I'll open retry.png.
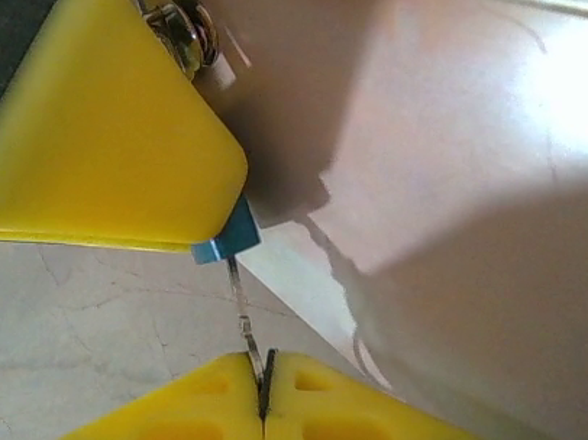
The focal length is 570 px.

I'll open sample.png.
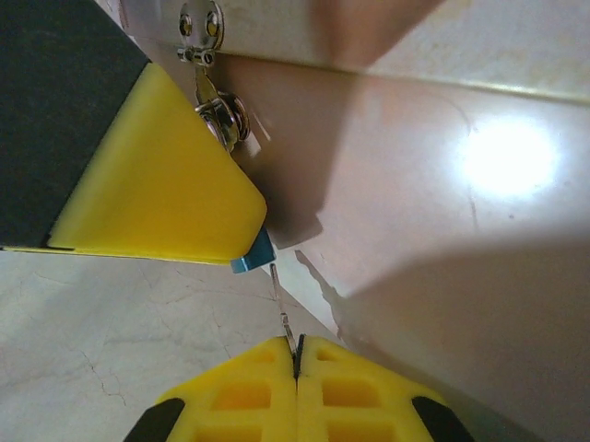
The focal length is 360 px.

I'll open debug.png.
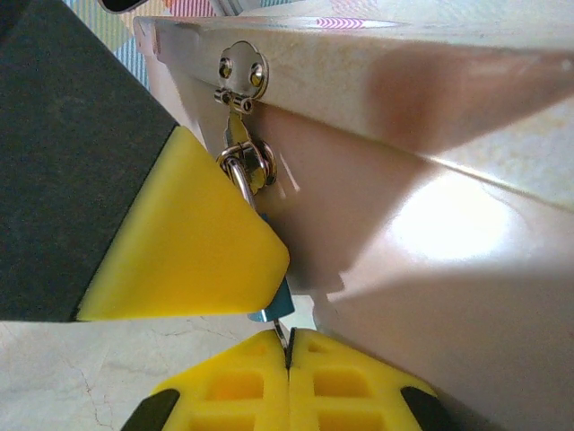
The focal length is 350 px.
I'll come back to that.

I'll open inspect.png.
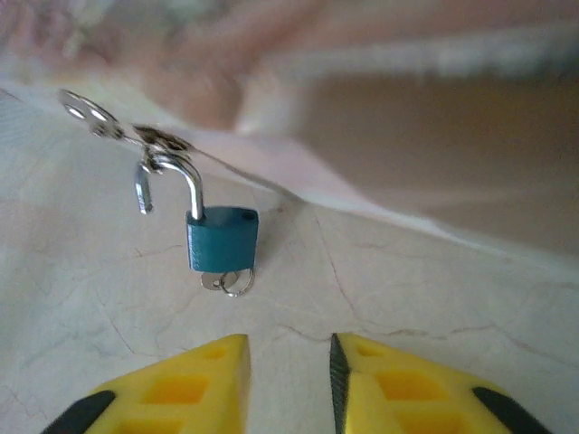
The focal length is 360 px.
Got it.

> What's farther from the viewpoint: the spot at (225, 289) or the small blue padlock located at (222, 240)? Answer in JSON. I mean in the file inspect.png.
{"result": "spot at (225, 289)"}
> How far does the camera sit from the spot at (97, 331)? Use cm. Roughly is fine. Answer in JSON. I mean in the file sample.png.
{"result_cm": 28}
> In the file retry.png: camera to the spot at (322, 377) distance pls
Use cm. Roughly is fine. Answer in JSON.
{"result_cm": 8}
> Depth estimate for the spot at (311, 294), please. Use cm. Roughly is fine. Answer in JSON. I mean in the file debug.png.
{"result_cm": 9}
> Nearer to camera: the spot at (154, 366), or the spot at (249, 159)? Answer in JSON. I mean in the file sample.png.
{"result": "spot at (249, 159)"}
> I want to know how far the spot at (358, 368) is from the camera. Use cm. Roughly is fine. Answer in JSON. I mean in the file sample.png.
{"result_cm": 7}
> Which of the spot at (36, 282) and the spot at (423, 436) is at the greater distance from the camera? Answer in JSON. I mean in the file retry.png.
{"result": "spot at (36, 282)"}
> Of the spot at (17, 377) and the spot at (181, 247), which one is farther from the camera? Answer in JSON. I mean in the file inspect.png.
{"result": "spot at (17, 377)"}
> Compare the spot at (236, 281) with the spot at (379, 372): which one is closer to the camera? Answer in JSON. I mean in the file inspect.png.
{"result": "spot at (379, 372)"}
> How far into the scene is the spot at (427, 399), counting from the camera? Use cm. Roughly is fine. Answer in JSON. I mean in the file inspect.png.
{"result_cm": 7}
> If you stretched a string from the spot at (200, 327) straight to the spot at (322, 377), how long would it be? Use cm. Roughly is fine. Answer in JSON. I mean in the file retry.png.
{"result_cm": 15}
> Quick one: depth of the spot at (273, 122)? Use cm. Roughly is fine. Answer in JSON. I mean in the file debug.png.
{"result_cm": 8}
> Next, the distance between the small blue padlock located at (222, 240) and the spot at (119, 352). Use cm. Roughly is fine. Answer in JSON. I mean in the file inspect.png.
{"result_cm": 11}
